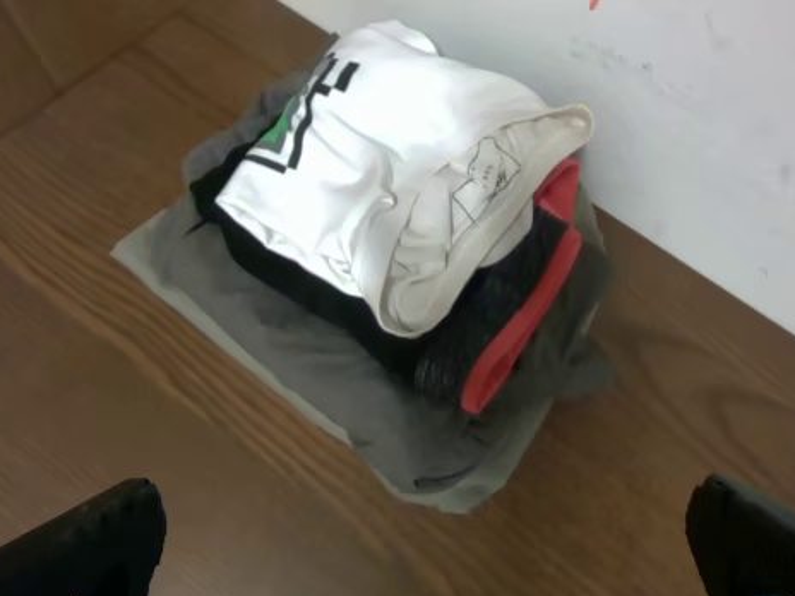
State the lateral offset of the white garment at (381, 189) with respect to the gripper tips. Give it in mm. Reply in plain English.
Close to 31 mm left.
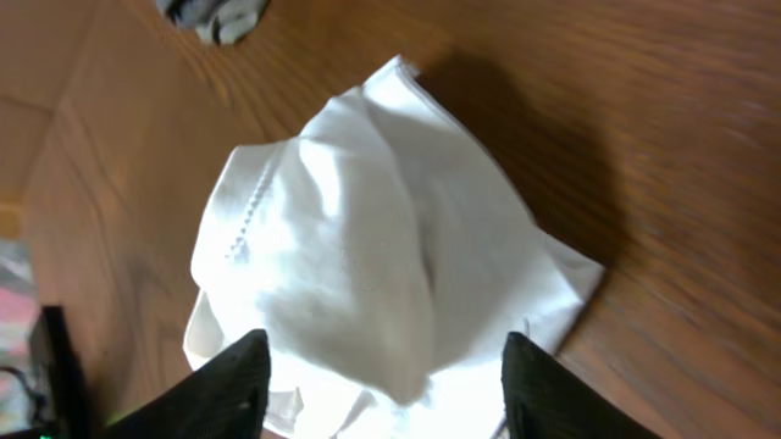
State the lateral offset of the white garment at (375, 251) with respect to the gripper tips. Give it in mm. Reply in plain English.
Close to 5 mm left.
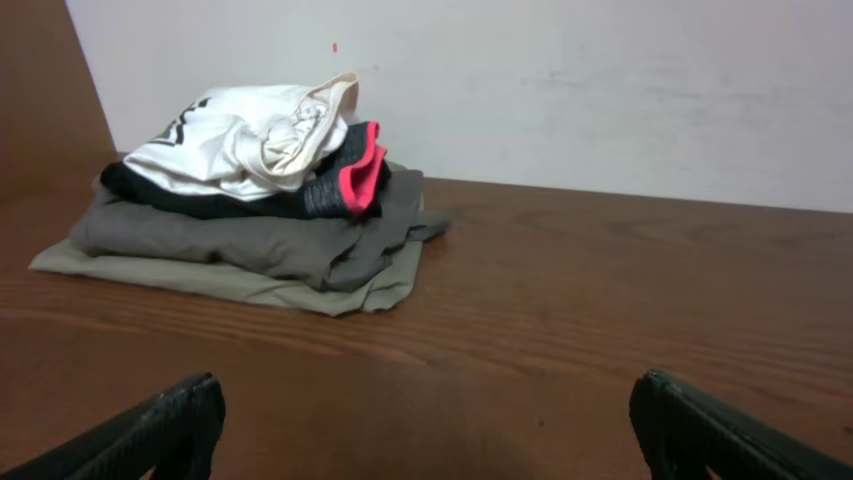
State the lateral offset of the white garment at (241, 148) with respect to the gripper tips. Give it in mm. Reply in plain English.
Close to 169 mm left.
